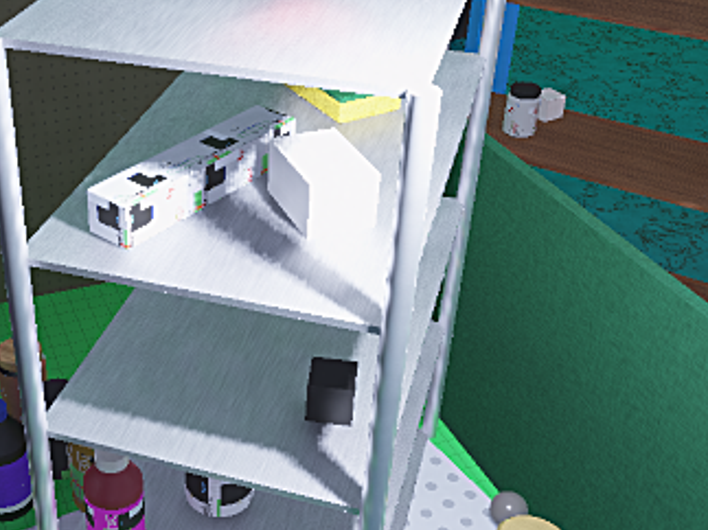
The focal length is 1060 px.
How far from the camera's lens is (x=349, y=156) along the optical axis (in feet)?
2.688

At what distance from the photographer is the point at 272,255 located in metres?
0.781

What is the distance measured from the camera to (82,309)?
1.572m

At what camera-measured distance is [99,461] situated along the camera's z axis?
35.53 inches

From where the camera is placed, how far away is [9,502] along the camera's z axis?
3.909ft

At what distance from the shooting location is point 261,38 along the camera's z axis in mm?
680

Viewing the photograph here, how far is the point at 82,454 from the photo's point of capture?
116.8cm

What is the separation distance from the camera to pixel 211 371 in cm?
93.0
